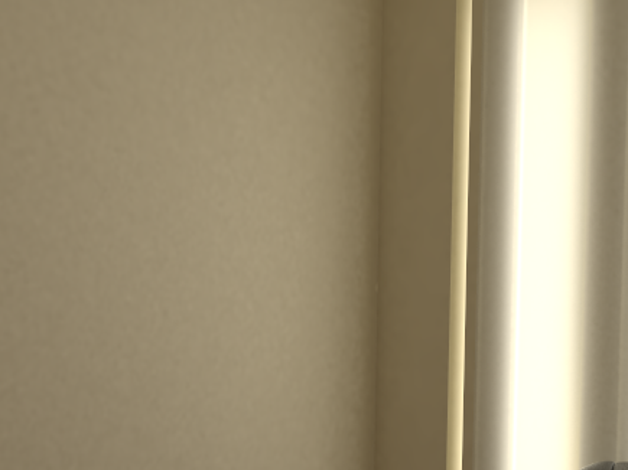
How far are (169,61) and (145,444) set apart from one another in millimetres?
1205

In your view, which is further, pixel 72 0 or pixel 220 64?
pixel 220 64

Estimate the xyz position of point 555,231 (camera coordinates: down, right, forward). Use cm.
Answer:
(-1, 78, 415)

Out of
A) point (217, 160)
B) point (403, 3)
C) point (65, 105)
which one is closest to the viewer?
point (65, 105)

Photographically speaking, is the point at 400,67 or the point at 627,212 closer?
the point at 627,212

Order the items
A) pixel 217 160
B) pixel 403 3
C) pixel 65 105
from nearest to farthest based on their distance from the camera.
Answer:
pixel 65 105 → pixel 217 160 → pixel 403 3

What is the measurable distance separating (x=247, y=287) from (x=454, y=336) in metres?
0.77

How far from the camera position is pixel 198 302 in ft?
13.6

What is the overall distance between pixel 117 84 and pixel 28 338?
2.67 feet

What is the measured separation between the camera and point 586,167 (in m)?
4.06

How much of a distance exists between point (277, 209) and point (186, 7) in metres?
0.75

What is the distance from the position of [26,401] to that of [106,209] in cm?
62

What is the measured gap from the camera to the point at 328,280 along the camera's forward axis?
4559 millimetres

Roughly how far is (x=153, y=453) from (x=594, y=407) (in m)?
1.41

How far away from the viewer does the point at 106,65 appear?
3889 millimetres

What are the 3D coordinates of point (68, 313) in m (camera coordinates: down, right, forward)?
(0.23, -0.73, 3.81)

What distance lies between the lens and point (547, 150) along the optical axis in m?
4.17

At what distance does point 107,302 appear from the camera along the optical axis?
12.8ft

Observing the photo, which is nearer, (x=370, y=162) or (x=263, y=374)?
(x=263, y=374)

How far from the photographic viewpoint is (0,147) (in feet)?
12.0

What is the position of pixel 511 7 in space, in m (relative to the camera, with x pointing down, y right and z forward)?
(-0.75, 0.66, 4.28)

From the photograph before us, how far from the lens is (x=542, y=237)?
13.7 feet

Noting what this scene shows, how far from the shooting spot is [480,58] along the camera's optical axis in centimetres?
440
